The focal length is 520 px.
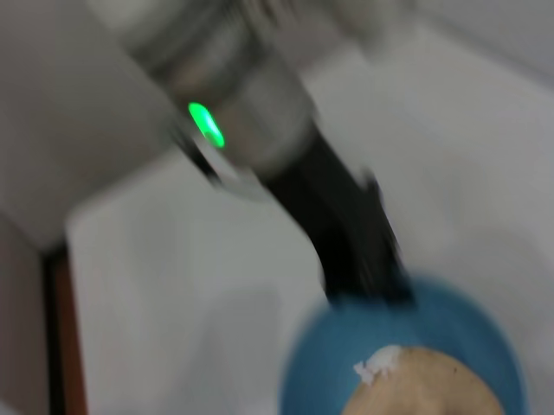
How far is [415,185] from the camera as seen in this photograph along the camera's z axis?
568 millimetres

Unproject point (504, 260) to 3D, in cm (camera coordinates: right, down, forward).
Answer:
(19.8, 4.7, 47.4)

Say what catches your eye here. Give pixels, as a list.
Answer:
- pastry (424, 384)
- bowl (329, 364)

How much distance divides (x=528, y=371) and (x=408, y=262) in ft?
0.458

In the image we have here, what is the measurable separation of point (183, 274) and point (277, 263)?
0.402 ft

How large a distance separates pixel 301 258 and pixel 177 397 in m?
0.182

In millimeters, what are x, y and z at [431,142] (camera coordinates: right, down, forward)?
(173, -78, 613)

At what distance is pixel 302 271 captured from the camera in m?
0.540

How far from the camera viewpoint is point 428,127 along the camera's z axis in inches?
24.93

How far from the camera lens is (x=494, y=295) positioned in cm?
45.1

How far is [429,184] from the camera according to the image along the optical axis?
565 mm

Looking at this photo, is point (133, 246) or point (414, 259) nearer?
point (414, 259)

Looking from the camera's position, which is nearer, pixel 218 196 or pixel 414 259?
pixel 414 259

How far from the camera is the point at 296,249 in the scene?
568 mm

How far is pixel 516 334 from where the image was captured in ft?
1.384

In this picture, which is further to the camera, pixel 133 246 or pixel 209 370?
pixel 133 246

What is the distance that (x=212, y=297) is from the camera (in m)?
0.565

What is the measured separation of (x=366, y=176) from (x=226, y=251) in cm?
18.4
